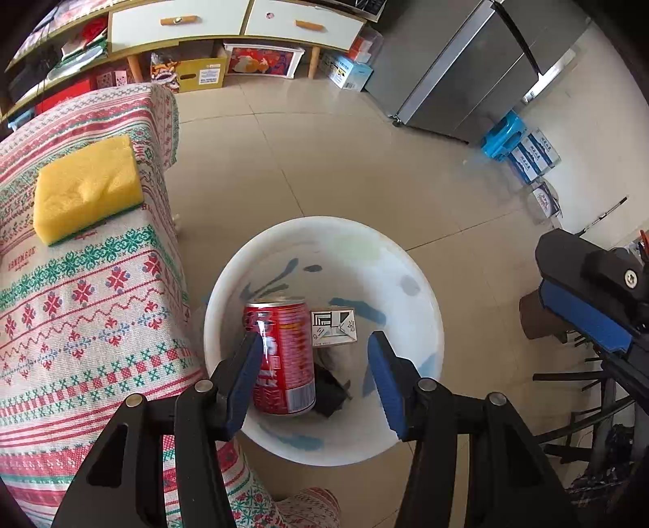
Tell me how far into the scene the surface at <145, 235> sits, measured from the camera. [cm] 14.0
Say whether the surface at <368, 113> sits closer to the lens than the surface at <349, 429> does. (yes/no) no
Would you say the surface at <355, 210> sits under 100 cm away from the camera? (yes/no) yes
